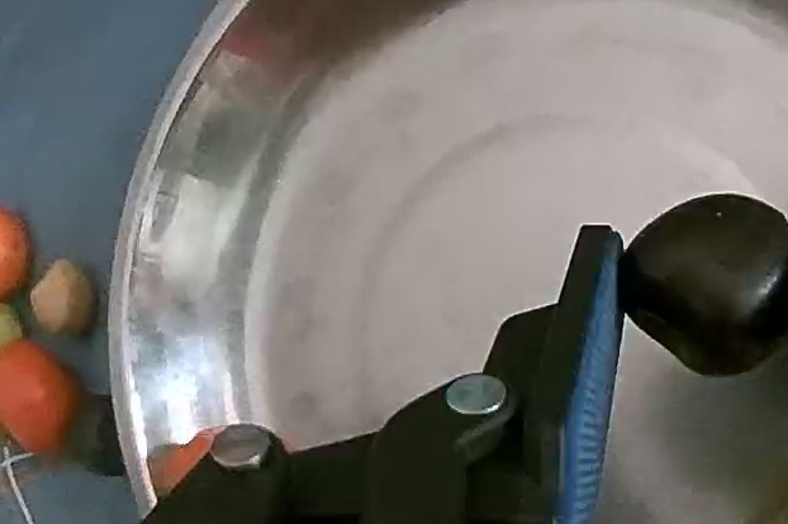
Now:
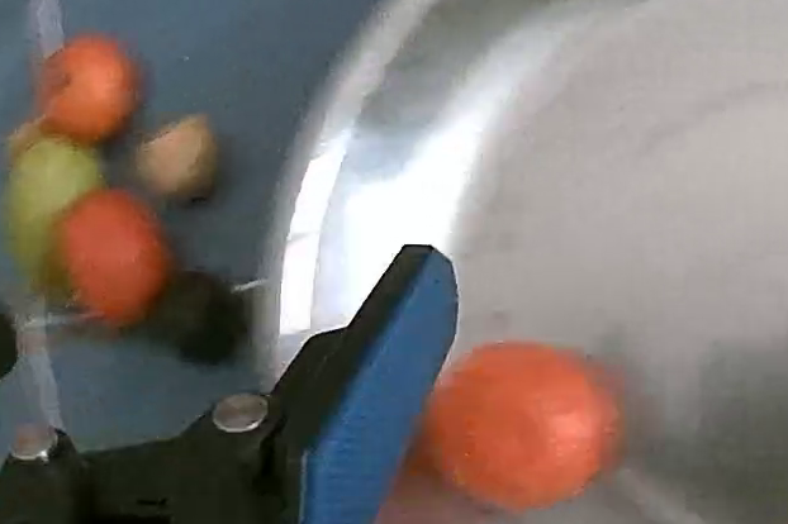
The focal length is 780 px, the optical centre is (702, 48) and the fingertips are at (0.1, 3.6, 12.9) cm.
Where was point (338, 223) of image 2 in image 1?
[155, 342]
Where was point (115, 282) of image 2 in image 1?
[35, 421]
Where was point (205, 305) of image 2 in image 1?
[99, 425]
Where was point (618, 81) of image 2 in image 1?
[365, 157]
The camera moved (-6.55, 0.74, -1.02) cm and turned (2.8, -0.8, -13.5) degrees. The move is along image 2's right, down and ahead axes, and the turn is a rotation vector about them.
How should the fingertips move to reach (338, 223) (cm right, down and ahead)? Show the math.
In image 1: (155, 342)
Lens distortion: too large to triangulate
Depth by eye ≈ 15.9 cm
Right of the camera ≈ -8.2 cm
Down from the camera ≈ 4.0 cm
Offset = (right, down, depth) - fingertips = (-8.2, 4.0, 15.9) - (0.1, 3.6, 12.9) = (-8.3, 0.4, 3.0) cm
Between the fingers? no
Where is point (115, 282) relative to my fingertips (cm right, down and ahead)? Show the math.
In image 1: (35, 421)
Lens distortion: too large to triangulate
Depth by eye ≈ 15.7 cm
Right of the camera ≈ -15.6 cm
Down from the camera ≈ 6.3 cm
Offset = (right, down, depth) - fingertips = (-15.6, 6.3, 15.7) - (0.1, 3.6, 12.9) = (-15.7, 2.7, 2.8) cm
Between the fingers? no
